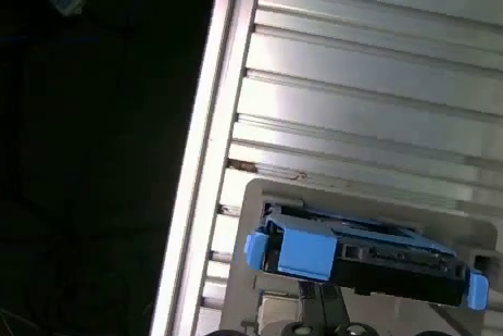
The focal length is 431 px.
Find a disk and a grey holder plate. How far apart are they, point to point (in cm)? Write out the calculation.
Disk: pixel (377, 253), depth ≈ 21.4 cm
Grey holder plate: pixel (377, 199), depth ≈ 37.1 cm
Offset in the image plane ≈ 3.2 cm
Depth offset = 37.1 - 21.4 = 15.7 cm
Total distance = sqrt(offset in the image plane^2 + depth offset^2) = sqrt(3.2^2 + 15.7^2) = 16.0 cm
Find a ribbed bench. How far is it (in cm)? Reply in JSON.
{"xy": [431, 32], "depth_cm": 37.9}
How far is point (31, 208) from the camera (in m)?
1.170
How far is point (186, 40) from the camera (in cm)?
120.4
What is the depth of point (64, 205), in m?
1.177
